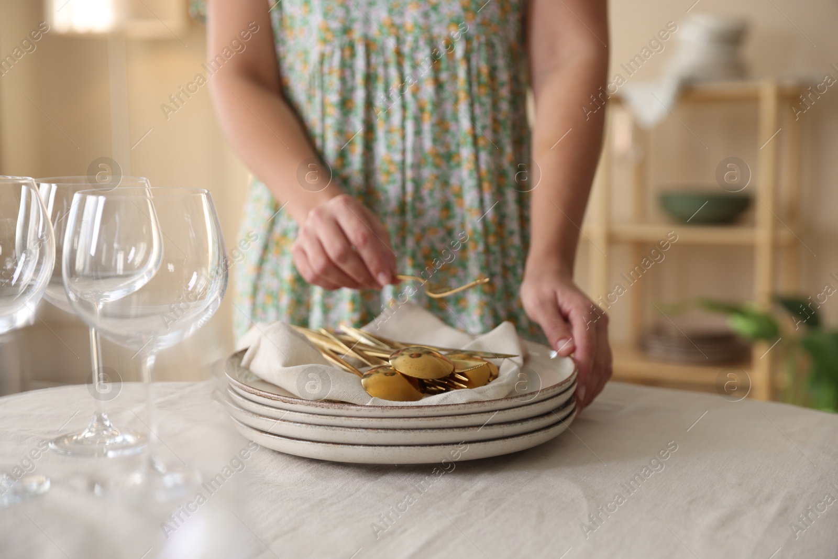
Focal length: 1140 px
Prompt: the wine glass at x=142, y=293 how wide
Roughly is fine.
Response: I'd put it at 10 cm.

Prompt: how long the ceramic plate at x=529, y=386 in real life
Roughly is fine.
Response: Around 26 cm long.

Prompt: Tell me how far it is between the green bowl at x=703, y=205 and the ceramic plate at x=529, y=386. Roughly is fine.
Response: approx 189 cm

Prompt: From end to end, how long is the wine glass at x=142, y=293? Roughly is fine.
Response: 20 cm, roughly.

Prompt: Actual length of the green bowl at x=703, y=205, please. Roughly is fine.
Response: Around 21 cm, longest side.

